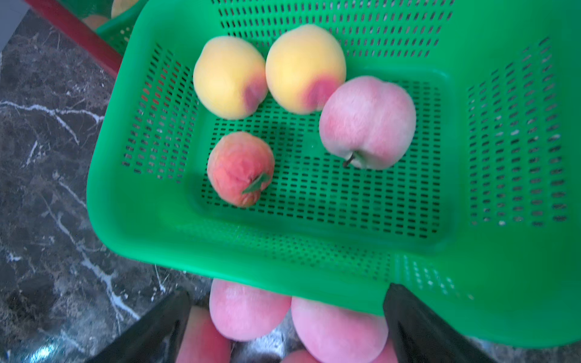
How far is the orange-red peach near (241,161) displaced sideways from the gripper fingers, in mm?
46 to the left
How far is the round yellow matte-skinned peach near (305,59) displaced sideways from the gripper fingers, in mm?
13 to the right
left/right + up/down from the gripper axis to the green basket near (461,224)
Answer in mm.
166 to the right, 37 down
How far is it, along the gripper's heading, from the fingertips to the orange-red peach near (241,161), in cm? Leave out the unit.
10.9
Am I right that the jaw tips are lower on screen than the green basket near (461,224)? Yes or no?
Yes.
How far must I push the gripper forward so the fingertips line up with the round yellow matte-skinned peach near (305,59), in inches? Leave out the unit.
6.0
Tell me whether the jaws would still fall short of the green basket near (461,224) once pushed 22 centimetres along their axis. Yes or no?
No.
